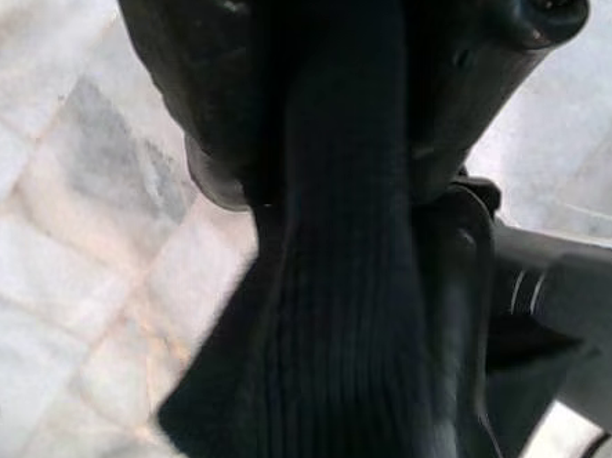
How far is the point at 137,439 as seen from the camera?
40.13 inches

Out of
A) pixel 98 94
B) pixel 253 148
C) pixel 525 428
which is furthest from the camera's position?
pixel 98 94

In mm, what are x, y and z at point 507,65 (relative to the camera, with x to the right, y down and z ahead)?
(23, -18, 62)

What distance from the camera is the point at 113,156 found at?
0.84 m

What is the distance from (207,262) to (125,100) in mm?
284

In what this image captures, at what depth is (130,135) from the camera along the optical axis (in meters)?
0.83

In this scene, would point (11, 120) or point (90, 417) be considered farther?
point (90, 417)

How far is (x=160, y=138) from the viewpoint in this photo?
2.752 feet

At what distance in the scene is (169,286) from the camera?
0.92 meters

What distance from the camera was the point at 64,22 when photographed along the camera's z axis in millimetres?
779

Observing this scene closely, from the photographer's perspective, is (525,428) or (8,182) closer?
(525,428)

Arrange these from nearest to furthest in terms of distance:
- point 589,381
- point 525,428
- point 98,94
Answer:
point 525,428, point 589,381, point 98,94

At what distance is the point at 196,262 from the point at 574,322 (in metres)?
0.72

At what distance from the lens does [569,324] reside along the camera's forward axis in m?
0.26

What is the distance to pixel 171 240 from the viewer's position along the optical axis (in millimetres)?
894

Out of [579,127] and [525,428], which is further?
[579,127]

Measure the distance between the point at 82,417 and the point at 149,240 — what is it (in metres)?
0.37

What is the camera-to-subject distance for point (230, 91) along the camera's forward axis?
0.204ft

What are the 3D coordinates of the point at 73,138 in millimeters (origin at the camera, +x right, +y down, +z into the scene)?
(-348, -136, 829)

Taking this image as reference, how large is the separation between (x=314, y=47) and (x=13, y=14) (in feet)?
2.87

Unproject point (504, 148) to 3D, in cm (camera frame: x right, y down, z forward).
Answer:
(30.1, -12.3, 84.2)

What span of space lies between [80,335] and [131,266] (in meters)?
0.16

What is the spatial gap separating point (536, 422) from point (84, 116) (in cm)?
77.2
